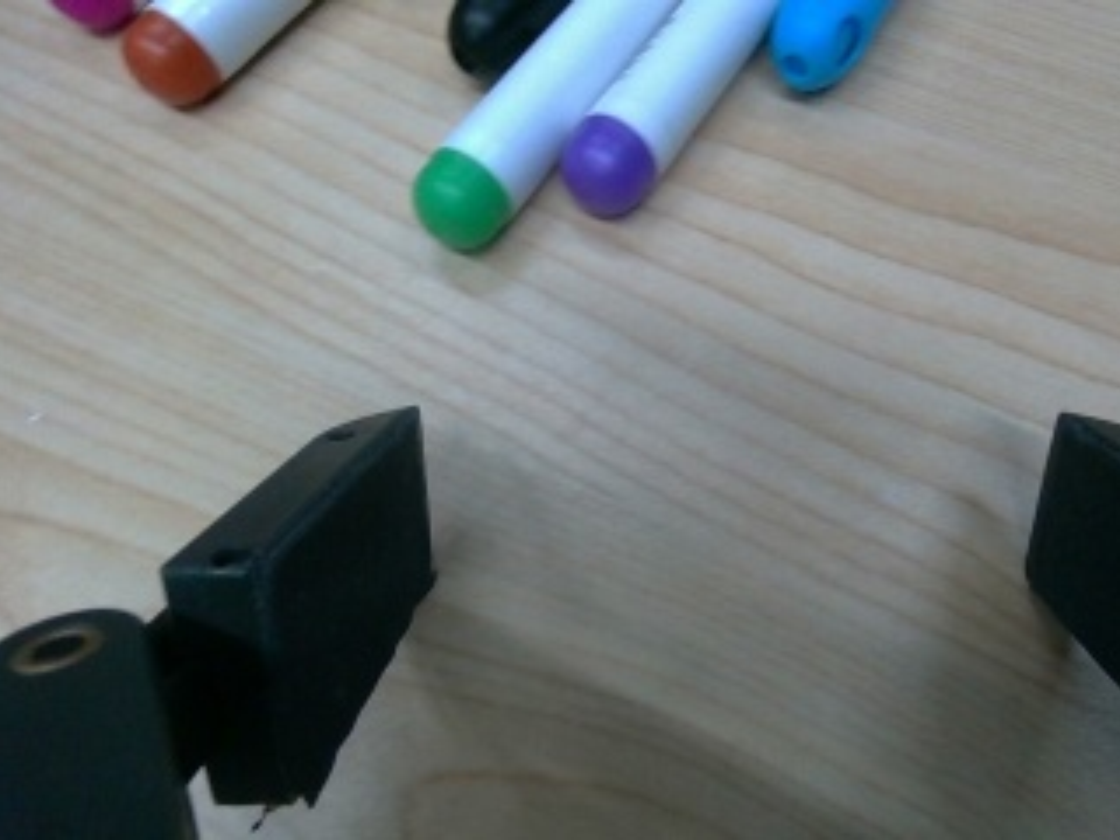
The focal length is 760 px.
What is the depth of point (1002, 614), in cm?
10.0
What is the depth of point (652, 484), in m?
0.109
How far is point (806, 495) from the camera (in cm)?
10.8
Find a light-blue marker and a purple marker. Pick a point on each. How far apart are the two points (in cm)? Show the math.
Light-blue marker: at (806, 47), depth ≈ 12.9 cm
Purple marker: at (631, 134), depth ≈ 11.9 cm
Difference in the image plane ≈ 3.5 cm
Depth difference = 12.9 − 11.9 = 1.0 cm
Straight-line distance = √(difference in the image plane² + depth difference²) = √(3.5² + 1.0²) = 3.6 cm
